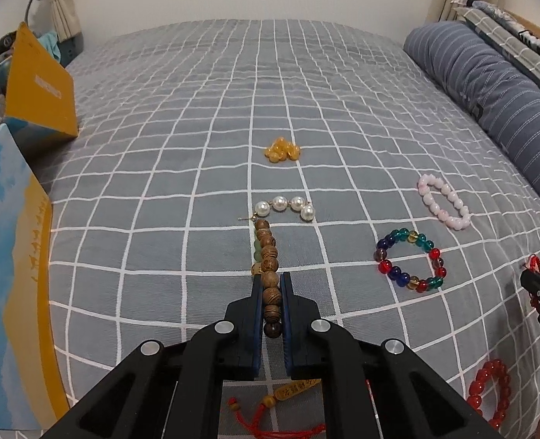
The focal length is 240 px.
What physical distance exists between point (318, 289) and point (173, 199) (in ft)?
0.464

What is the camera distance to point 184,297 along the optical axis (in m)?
0.145

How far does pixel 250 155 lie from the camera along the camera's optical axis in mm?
241

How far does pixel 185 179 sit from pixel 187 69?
41.0cm

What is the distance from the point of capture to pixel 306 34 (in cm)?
64.5

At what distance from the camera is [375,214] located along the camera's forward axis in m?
0.197

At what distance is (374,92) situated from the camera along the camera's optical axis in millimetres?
421

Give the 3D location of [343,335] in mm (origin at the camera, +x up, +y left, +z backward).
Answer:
(-37, -24, -68)

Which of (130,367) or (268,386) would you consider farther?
(268,386)

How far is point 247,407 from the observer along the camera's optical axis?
0.352ft

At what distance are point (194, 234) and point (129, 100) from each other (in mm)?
364

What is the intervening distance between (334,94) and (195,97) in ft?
0.809

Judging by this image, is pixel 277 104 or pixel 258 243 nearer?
pixel 258 243

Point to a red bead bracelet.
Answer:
[491, 391]

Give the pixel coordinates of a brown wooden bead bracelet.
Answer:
[269, 258]

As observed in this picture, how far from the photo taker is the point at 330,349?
0.202ft

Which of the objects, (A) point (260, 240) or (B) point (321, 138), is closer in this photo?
(A) point (260, 240)

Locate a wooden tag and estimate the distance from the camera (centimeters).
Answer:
(295, 390), 11.2 centimeters

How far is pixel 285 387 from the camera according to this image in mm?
113

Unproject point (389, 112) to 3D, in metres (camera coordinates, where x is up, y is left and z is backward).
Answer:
(0.197, -0.218, -0.364)
